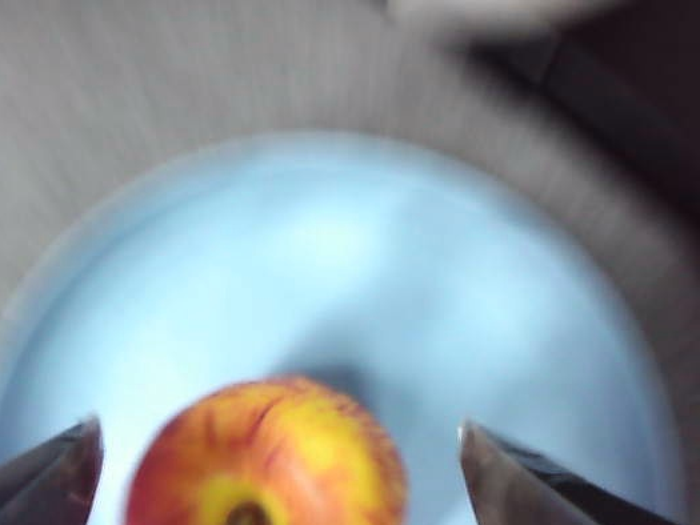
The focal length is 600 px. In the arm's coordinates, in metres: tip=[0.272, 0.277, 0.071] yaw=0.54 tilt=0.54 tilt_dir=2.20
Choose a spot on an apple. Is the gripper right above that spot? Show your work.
Apple: pixel (268, 489)
Going straight down, the gripper lands at: (283, 433)
Error right in the image ≈ -0.003 m
Error up in the image ≈ -0.011 m
Image right, in the arm's axes = (cos(yaw), sin(yaw)) = (cos(0.54), sin(0.54)) = (0.858, 0.514)
Image up, in the arm's axes = (-sin(yaw), cos(yaw)) = (-0.514, 0.858)
Move = error right × image right + error up × image up = -0.003 × (0.858, 0.514) + (-0.011) × (-0.514, 0.858) = (0.003, -0.011) m
Goal = tip + move = (0.272, 0.277) + (0.003, -0.011) = (0.275, 0.266) m
Length of the move = √(0.003² + (-0.011)²) = 0.011 m
Lined up (within 0.02 m)? 0.011 < 0.02, so yes
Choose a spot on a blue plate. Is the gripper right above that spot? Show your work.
Blue plate: pixel (367, 265)
Going straight down, the gripper lands at: (283, 433)
Error right in the image ≈ 0.024 m
Error up in the image ≈ 0.052 m
Image right, in the arm's axes = (cos(yaw), sin(yaw)) = (cos(0.54), sin(0.54)) = (0.858, 0.514)
Image up, in the arm's axes = (-sin(yaw), cos(yaw)) = (-0.514, 0.858)
Move = error right × image right + error up × image up = 0.024 × (0.858, 0.514) + 0.052 × (-0.514, 0.858) = (-0.006, 0.057) m
Goal = tip + move = (0.272, 0.277) + (-0.006, 0.057) = (0.266, 0.334) m
Length of the move = √((-0.006)² + 0.057²) = 0.057 m
Lined up (within 0.02 m)? 0.057 ≥ 0.02, so no
